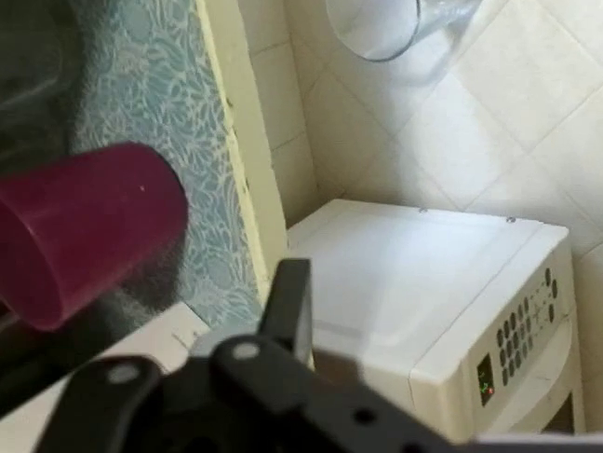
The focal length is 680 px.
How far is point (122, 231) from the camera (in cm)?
32.0
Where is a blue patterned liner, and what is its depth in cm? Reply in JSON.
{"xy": [139, 48], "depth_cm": 32.6}
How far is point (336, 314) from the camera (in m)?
0.547
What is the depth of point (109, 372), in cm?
10.6
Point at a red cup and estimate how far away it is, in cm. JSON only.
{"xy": [83, 229], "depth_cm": 30.3}
